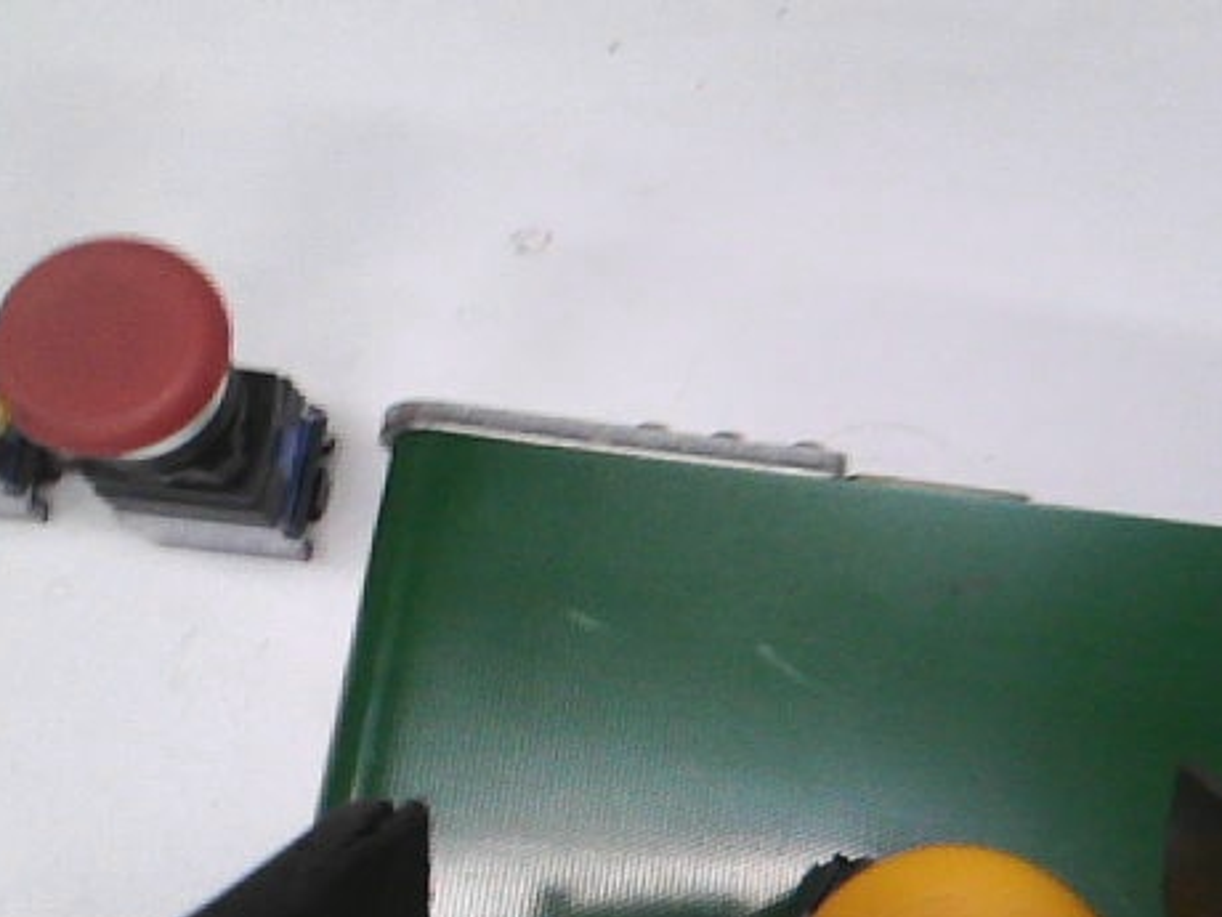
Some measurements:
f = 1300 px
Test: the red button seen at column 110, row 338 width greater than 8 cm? no
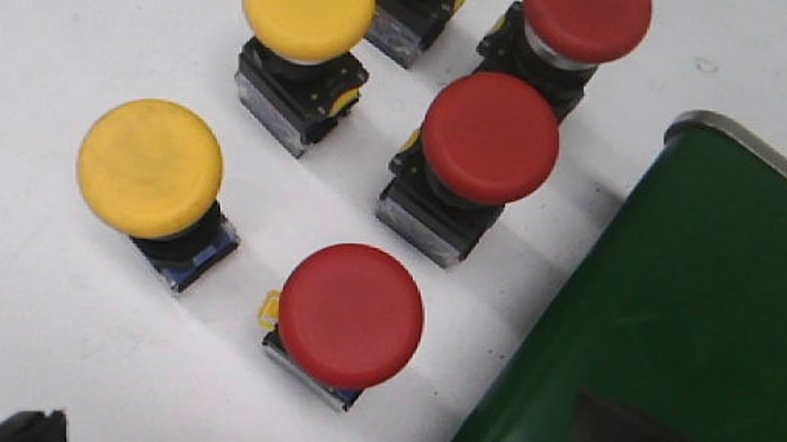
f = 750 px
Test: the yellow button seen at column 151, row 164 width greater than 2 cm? yes
